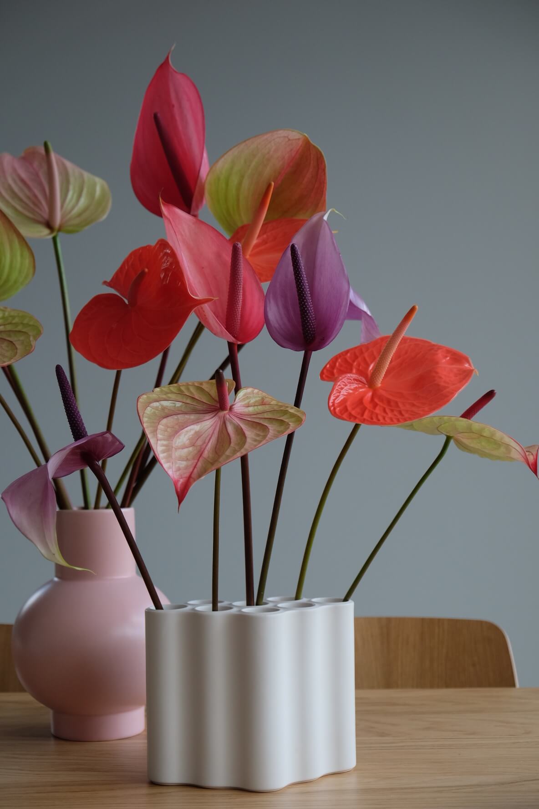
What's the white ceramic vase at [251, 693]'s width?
6.9 inches.
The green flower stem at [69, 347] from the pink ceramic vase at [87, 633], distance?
11.6 inches.
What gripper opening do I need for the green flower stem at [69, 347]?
0.2 inches.
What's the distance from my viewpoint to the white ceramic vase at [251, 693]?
39.3 inches.
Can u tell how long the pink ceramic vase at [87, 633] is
8.6 inches.
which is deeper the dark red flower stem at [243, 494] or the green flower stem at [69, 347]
The green flower stem.
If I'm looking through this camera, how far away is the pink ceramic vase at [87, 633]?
44.8 inches.
